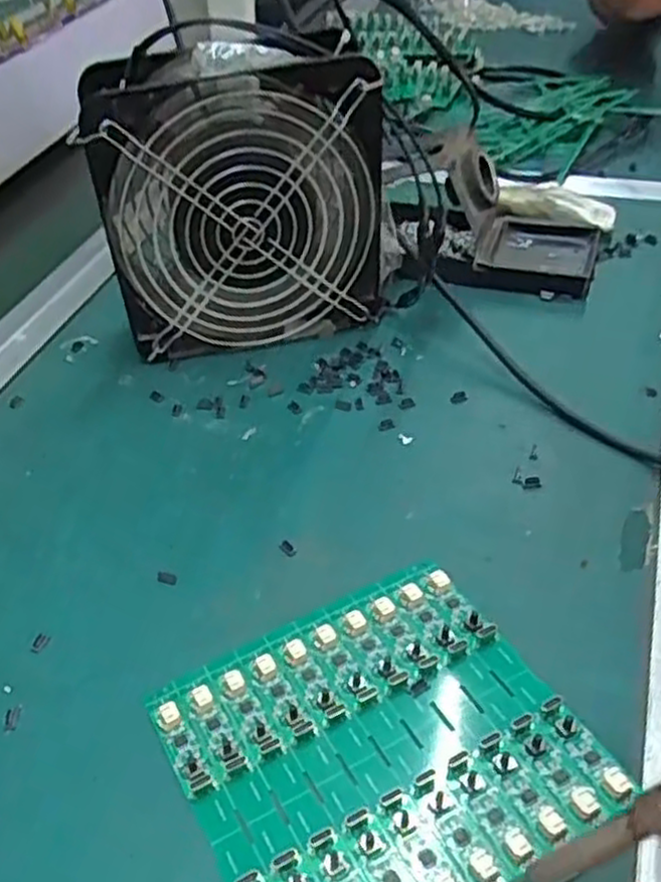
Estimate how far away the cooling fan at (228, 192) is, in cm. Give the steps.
Edge pixels: (228, 21), (228, 350)
Real span: about 18.6 cm
Apparent span = 350 - 21 = 329 px
Focal length: about 760 px
Depth = focal length * real span / apparent span = 760 * 18.6 / 329 = 43.0 cm
